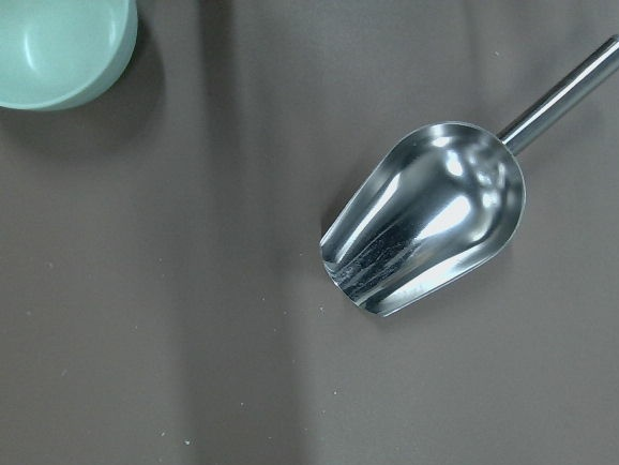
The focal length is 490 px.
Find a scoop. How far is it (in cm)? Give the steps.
Location: (439, 208)
Endpoints: (349, 296), (598, 47)
Apparent size = √((598 − 349)² + (296 − 47)²) = 352 px
Actual size ≈ 23.3 cm
Distance from the camera = focal length × actual size ÷ apparent size = 490 × 23.3 ÷ 352 = 32.4 cm
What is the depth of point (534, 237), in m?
0.36
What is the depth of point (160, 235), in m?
0.37
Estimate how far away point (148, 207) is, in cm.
37.1
